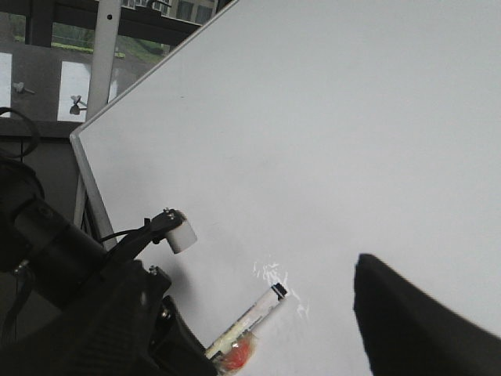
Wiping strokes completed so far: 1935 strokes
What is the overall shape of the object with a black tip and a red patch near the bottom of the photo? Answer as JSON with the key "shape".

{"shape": "long and thin"}

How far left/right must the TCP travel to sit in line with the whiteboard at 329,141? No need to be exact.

right 0.10 metres

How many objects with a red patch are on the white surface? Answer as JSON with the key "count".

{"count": 1}

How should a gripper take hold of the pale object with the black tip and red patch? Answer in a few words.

Gently, around its middle

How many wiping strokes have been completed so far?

So far, 1935 strokes have been completed.

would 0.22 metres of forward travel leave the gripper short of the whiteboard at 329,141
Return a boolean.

true

